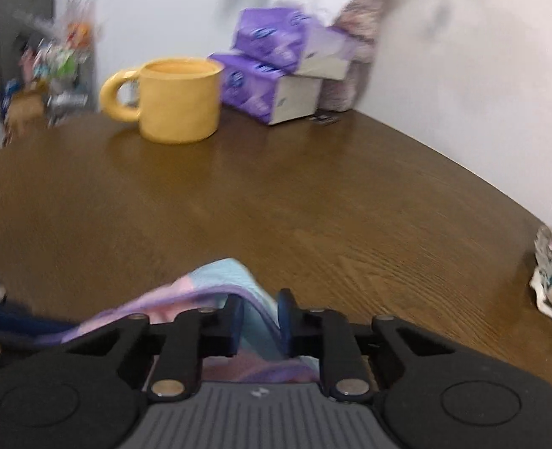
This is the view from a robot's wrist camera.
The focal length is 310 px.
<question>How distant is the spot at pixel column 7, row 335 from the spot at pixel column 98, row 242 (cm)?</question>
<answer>Approximately 11.7 centimetres</answer>
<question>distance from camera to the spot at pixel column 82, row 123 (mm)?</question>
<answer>Approximately 336 millimetres</answer>
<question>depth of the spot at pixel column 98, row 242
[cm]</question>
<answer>Approximately 20.2 centimetres</answer>
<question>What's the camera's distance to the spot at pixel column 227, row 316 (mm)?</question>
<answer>Approximately 102 millimetres</answer>
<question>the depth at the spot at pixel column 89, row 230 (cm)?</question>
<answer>Approximately 20.9 centimetres</answer>
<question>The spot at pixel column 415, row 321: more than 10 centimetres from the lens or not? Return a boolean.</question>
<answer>True</answer>
